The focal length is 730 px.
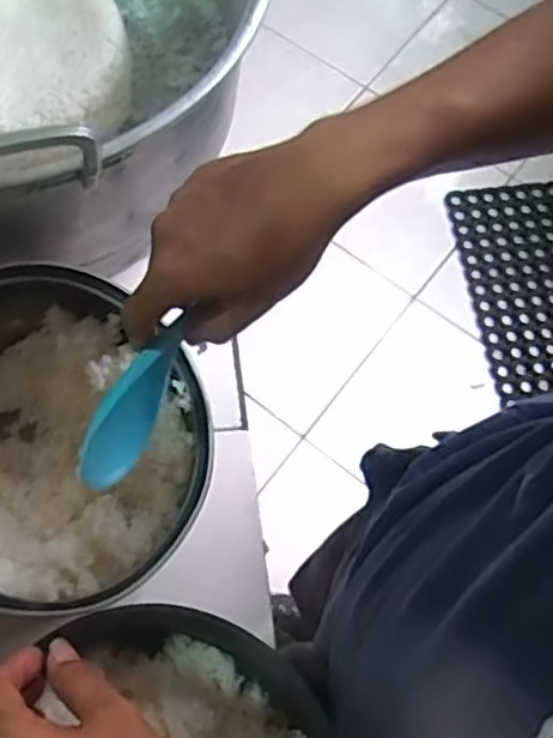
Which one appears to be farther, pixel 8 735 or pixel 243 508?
pixel 243 508

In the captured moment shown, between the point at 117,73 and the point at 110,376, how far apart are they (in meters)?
0.255

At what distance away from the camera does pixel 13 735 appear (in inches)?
11.59

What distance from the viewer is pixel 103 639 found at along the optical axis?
46.4cm

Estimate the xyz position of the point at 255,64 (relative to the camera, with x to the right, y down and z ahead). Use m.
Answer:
(-0.066, -0.751, 1.821)

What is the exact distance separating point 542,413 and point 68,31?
460 millimetres

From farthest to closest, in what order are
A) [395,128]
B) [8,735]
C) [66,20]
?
[66,20], [395,128], [8,735]

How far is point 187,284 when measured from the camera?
349 millimetres

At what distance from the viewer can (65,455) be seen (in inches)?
22.25

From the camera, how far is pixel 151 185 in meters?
0.537

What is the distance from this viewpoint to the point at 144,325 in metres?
0.378

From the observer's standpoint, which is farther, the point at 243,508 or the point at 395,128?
the point at 243,508

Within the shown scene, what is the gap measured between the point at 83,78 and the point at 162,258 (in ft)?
0.952

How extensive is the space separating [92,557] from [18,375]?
7.35 inches

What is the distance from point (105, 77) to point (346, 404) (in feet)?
3.650

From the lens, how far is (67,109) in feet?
1.812

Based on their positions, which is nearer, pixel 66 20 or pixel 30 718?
pixel 30 718

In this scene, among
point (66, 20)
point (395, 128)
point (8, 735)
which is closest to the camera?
point (8, 735)

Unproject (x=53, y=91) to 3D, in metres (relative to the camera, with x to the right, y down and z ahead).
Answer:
(-0.179, -0.219, 0.556)

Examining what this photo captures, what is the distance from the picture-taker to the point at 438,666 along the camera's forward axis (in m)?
0.295

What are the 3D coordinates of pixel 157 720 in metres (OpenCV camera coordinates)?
(-0.075, 0.216, 0.438)

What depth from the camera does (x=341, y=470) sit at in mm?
1535

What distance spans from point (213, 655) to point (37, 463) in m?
0.210
